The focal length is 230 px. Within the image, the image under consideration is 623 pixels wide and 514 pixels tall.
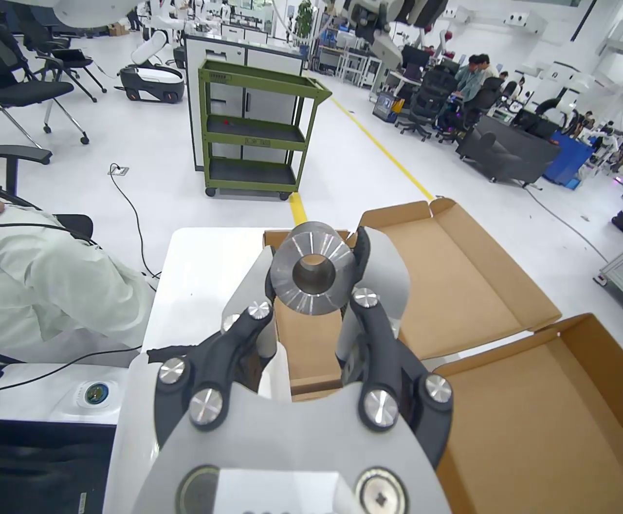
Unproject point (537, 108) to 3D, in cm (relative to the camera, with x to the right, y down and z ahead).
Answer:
(237.9, -139.3, 215.1)

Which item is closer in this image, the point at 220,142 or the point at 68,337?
the point at 68,337

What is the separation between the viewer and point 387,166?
234.3 centimetres

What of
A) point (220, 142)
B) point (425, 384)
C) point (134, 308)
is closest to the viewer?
point (425, 384)

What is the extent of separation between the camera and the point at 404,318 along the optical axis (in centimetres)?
41.3

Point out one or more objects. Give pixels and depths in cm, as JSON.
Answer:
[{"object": "metal cylinder", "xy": [311, 280], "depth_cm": 11.5}]

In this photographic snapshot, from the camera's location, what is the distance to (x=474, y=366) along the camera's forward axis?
1.034ft

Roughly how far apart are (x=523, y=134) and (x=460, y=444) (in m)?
3.120

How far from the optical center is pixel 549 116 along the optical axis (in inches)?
82.96

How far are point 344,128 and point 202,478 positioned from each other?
3273 millimetres

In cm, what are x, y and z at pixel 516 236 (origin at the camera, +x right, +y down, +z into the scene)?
(177.7, -7.0, 184.9)

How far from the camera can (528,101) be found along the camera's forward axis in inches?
92.19

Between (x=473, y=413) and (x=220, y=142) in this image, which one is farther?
(x=220, y=142)

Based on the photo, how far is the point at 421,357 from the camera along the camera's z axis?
368mm

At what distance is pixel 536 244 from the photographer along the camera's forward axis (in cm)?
182.6

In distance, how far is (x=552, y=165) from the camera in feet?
8.904

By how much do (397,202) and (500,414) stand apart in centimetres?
180.4

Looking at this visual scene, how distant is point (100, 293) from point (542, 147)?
3.524m
